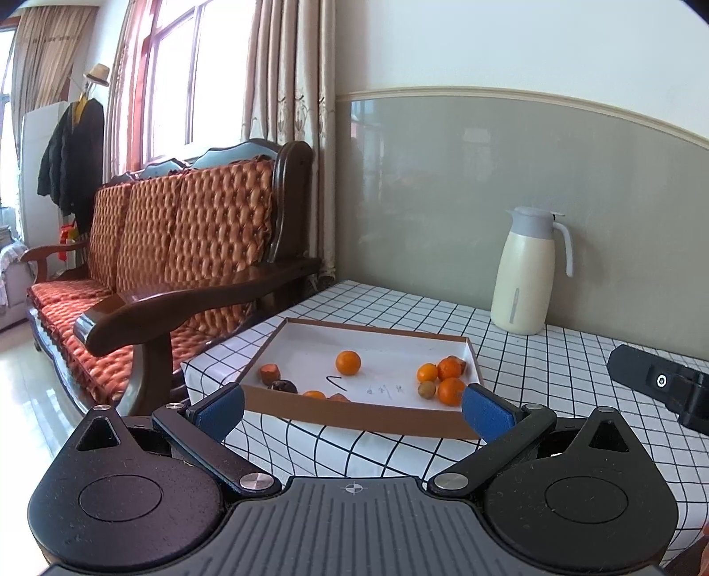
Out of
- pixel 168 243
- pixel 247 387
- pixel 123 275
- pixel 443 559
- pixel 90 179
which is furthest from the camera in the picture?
pixel 90 179

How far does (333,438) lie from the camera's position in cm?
38.9

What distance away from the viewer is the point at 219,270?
2.978ft

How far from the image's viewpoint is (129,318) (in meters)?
0.451

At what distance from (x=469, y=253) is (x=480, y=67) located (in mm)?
503

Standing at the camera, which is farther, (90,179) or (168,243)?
(90,179)

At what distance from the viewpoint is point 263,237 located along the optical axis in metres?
0.846

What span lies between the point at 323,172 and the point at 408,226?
0.284 meters

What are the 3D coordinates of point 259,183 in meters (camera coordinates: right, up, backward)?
(-0.262, 0.339, -0.841)

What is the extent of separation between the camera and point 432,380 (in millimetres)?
478

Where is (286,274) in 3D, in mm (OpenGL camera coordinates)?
(-171, 82, -822)

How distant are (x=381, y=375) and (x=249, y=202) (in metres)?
0.624

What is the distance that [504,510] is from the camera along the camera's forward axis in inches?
1.94

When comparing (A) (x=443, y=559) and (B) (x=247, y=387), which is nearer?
(A) (x=443, y=559)

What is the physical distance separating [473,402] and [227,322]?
2.907 feet

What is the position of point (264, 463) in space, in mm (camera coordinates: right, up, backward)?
(-136, -237, -451)

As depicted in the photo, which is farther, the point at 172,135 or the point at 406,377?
the point at 172,135

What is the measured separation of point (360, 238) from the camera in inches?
37.33

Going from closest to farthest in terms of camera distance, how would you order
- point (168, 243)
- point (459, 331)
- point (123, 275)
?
point (459, 331)
point (168, 243)
point (123, 275)

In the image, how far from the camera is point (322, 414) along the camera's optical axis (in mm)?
399

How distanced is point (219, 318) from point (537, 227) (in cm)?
86.5

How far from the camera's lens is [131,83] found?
4.254 feet

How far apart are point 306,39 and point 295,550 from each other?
3.547 feet
